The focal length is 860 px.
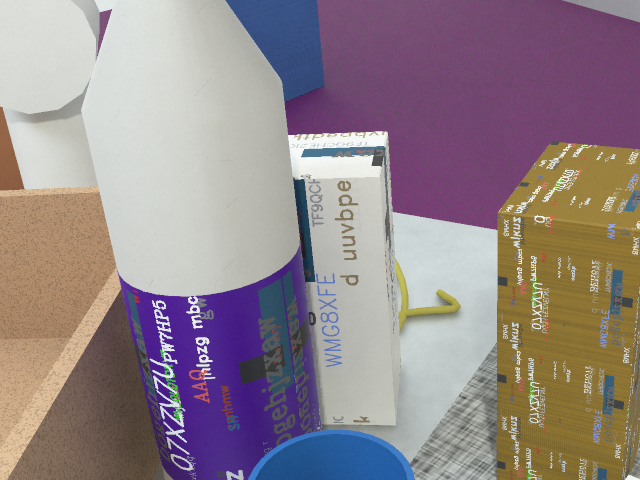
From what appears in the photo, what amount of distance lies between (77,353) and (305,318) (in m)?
0.110

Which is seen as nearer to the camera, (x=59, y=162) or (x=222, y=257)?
(x=222, y=257)

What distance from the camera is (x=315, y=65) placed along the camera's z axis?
3523 mm

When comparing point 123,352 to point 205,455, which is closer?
point 205,455

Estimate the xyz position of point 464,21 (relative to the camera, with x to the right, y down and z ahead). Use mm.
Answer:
(740, -1119, 4383)

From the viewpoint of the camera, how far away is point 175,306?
0.376 metres

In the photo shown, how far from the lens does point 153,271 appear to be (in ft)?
1.218

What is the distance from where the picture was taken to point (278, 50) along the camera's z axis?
334.8 cm

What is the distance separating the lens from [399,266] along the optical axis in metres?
0.688

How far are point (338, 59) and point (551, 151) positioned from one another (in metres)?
3.586

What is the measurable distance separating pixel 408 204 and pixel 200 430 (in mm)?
2107

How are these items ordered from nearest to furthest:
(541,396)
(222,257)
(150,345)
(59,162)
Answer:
(222,257)
(150,345)
(541,396)
(59,162)

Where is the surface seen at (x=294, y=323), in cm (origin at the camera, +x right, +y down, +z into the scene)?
(-1.2, 4.0, 40.6)

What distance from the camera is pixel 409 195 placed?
2537 mm

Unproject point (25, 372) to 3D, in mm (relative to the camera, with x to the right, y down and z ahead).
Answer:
(-208, 94, 604)

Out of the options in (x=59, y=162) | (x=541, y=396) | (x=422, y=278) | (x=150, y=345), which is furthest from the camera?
(x=59, y=162)

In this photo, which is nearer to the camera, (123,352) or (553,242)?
(553,242)

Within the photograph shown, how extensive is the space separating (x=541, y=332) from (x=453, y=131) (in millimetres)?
2626

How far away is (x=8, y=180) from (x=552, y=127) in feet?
7.552

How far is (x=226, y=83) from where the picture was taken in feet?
1.130

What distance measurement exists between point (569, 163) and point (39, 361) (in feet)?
1.295

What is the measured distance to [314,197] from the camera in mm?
457

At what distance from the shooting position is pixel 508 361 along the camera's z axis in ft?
1.413
